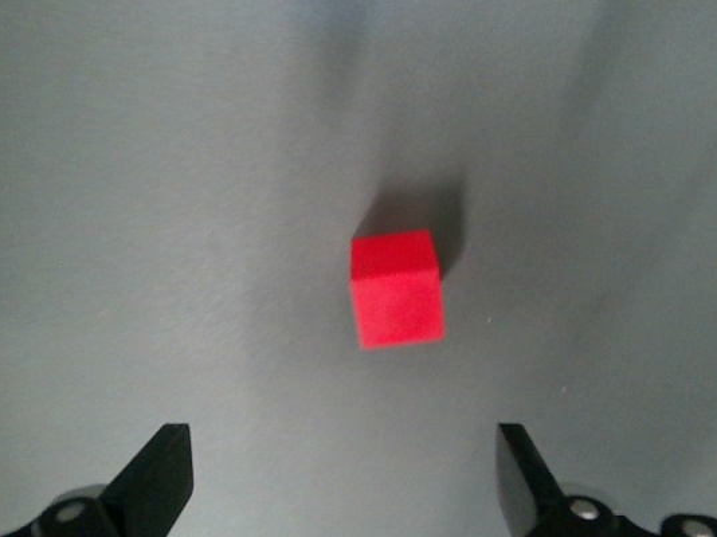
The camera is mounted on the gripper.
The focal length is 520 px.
1. What distance is the point at x=391, y=475 from the camera at? Roughly is fine. Tell me briefly.
Roughly 31 centimeters from the viewpoint.
2. What's the depth to the point at x=54, y=27? Roughly is fine. Answer in a sentence.
It's 19 centimeters away.
3. I'm trying to tell which is farther from the camera, the point at x=172, y=265 or the point at x=59, y=81. Answer in a sentence.
The point at x=172, y=265 is the farther one.
4. How far from the camera would you say the point at x=227, y=211 is? Roughly is fine. Tell me briefly.
Estimated at 22 centimeters.
5. Depth estimate for the point at x=418, y=521, please. Roughly is fine. Tell me briefly.
Somewhere near 33 centimeters.
6. What's the camera depth reading for the point at x=681, y=482? Roughly is fine. Tell me briefly.
Depth: 32 centimeters.
7. Work out how far the point at x=681, y=482 is from the point at x=391, y=475. Roughly is fine. Answer in a sentence.
It comes to 18 centimeters.
